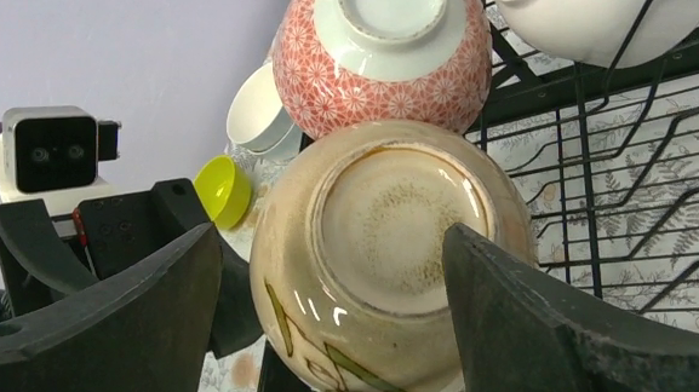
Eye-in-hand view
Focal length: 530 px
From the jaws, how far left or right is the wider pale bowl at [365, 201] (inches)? right 0.5
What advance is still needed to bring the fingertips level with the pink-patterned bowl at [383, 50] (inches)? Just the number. 4.0
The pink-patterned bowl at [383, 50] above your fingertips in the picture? yes
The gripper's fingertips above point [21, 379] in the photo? yes
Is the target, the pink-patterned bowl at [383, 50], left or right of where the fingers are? right
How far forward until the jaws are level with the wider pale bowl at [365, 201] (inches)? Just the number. 0.9
